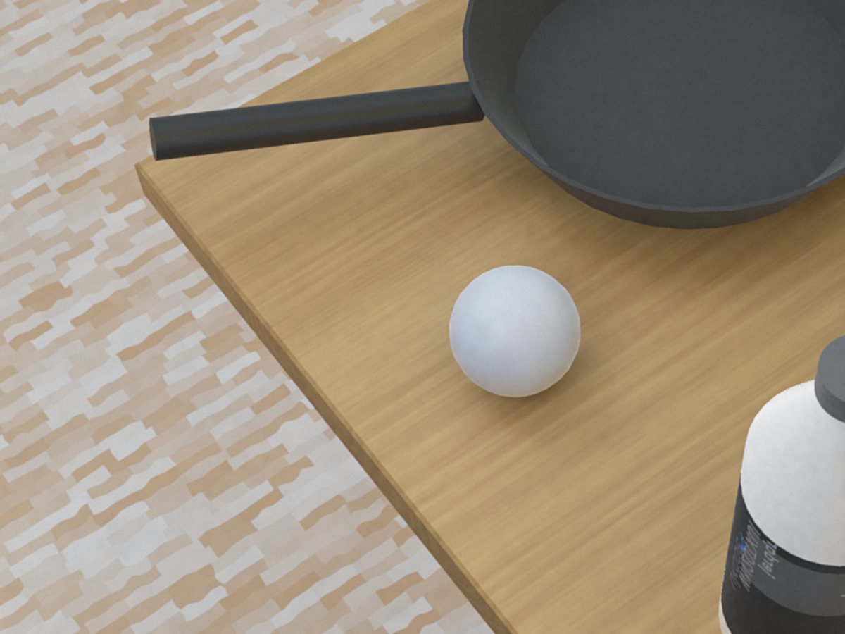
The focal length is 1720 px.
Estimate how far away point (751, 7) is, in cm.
96.9
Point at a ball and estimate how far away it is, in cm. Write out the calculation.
Pixel: (515, 331)
Endpoints: (514, 265), (514, 396)
Apparent size = 396 - 265 = 131 px
True size ≈ 6.2 cm
Depth = focal length × true size / apparent size = 1720 × 6.2 / 131 = 81.4 cm
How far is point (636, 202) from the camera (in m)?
0.845
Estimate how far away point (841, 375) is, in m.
0.597
